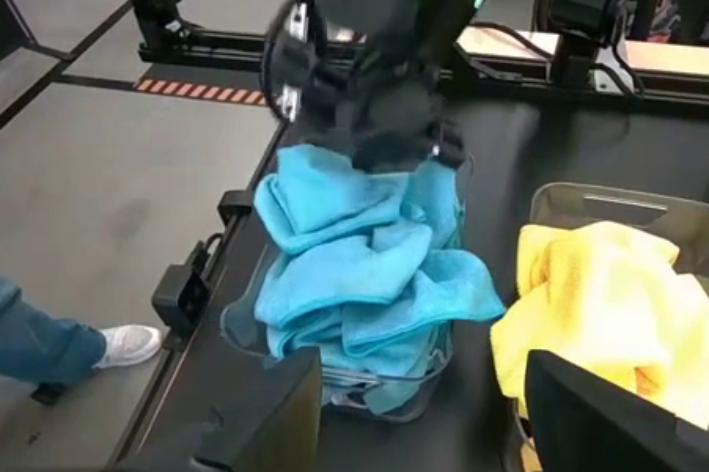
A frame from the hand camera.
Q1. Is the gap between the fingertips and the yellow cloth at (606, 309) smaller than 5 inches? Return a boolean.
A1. false

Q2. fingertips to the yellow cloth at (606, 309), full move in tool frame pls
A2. right by 5.4 inches / down by 3.0 inches / forward by 8.0 inches

